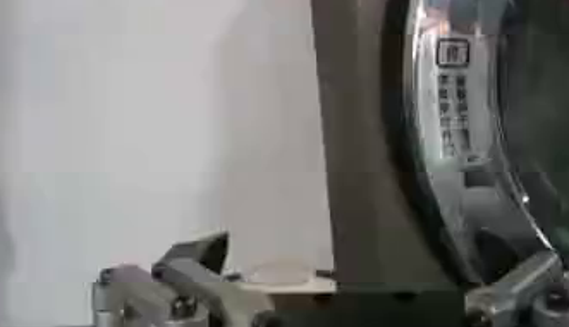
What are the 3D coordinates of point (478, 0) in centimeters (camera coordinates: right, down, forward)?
(14.5, -12.1, 40.6)

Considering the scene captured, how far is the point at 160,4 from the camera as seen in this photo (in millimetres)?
1267

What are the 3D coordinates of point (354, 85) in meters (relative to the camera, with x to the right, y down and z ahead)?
(0.061, -0.068, 0.486)

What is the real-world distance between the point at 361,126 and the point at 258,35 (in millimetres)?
808

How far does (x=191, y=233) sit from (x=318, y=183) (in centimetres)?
31.3

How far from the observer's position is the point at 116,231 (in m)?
1.358

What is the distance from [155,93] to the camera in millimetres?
1298

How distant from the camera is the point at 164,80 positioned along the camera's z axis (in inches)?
50.84

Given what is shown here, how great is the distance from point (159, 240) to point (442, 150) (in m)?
1.019

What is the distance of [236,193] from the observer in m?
1.307

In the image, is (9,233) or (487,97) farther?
(9,233)

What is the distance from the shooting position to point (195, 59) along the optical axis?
1.276 m

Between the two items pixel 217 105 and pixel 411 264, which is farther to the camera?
pixel 217 105

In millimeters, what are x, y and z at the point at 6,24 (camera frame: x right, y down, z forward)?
(-631, -317, 1316)

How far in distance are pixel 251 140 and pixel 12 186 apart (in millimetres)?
569

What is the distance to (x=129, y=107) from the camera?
1.310 m

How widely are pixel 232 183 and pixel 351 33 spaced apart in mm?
861

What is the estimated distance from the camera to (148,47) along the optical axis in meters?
1.285

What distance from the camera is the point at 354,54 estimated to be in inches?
18.80

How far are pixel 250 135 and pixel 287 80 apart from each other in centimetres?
15.0

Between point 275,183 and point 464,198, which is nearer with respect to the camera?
point 464,198
